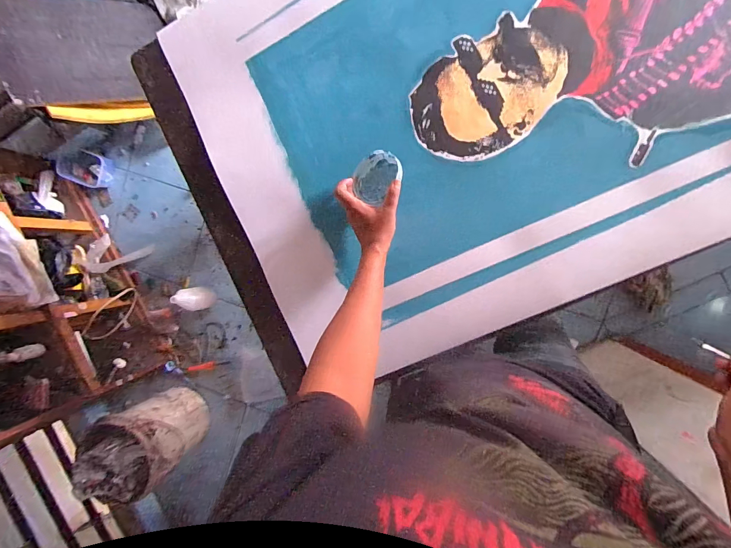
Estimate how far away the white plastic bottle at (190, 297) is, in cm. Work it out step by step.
Endpoints: (169, 301), (216, 296)
Real span ~ 18.5 cm
Apparent span = sqrt((216 - 169)**2 + (301 - 296)**2) = 47 px
Focal length ~ 360 px
Depth = focal length * real span / apparent span = 360 * 18.5 / 47 = 141.7 cm
